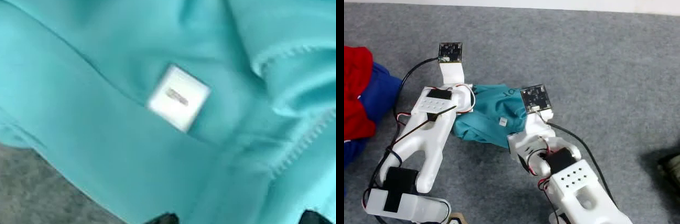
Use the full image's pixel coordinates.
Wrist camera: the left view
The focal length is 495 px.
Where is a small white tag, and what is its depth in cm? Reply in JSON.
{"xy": [178, 96], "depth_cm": 15.5}
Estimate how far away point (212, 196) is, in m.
0.154
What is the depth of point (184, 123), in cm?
15.7
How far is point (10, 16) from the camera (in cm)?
14.7
